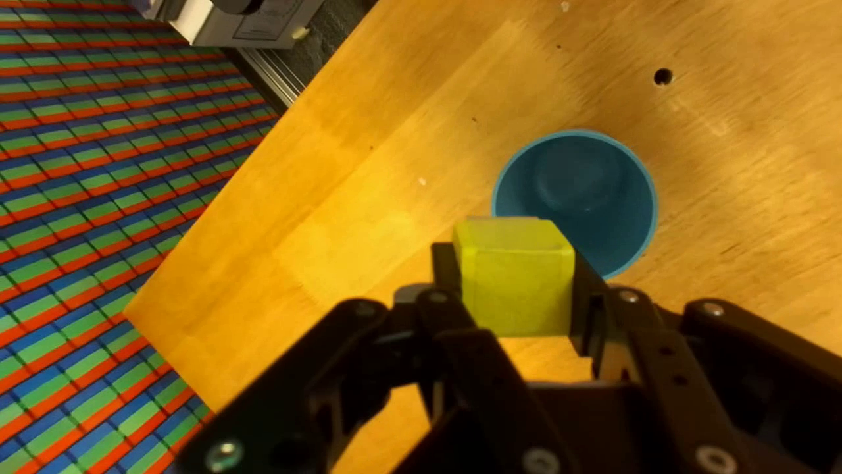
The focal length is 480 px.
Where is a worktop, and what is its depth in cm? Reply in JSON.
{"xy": [343, 231], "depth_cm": 38.6}
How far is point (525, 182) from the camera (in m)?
0.30
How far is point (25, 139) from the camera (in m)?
0.60
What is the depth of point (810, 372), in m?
0.10
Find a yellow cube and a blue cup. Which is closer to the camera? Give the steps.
Yellow cube: pixel (517, 293), depth ≈ 14.5 cm
Blue cup: pixel (611, 224), depth ≈ 28.8 cm
Depths: 14.5 < 28.8
Answer: yellow cube
